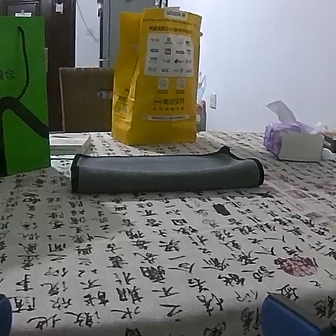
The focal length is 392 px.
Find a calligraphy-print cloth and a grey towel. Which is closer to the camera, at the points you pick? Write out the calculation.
Calligraphy-print cloth: at (140, 250), depth: about 40.0 cm
Grey towel: at (166, 174), depth: about 57.6 cm
Compare the depths: 40.0 < 57.6
Answer: calligraphy-print cloth
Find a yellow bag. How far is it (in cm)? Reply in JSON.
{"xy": [158, 77], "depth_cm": 82.8}
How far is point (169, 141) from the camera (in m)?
0.918
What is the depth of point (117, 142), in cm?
90.4
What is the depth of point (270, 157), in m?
0.819
